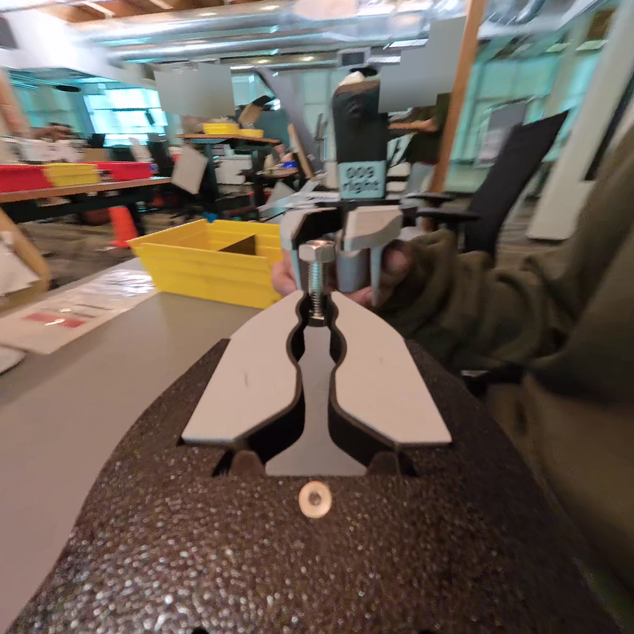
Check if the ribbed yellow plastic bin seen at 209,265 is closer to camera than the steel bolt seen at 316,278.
No
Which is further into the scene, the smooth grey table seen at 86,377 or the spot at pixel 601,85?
the spot at pixel 601,85
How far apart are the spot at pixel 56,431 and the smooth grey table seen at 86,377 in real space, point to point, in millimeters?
Approximately 80 millimeters.
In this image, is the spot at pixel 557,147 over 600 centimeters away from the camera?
No
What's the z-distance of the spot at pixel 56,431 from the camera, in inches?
10.5 inches or so.
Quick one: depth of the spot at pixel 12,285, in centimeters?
It's roughly 30.4 centimeters from the lens.
